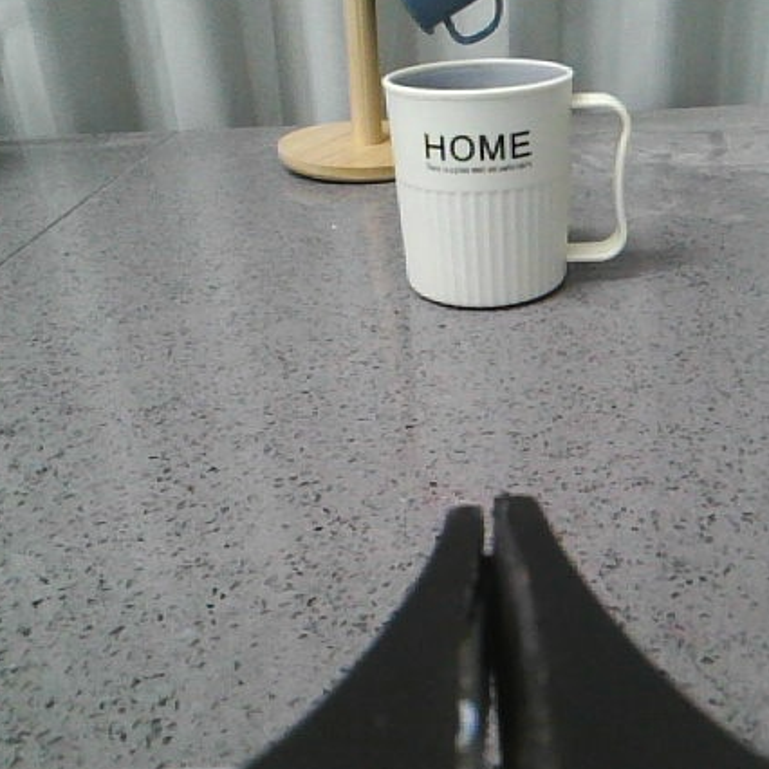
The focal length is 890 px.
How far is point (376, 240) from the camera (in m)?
0.48
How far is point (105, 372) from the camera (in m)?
0.35
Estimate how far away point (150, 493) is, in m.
0.28
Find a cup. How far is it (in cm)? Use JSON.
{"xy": [481, 127], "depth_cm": 35.8}
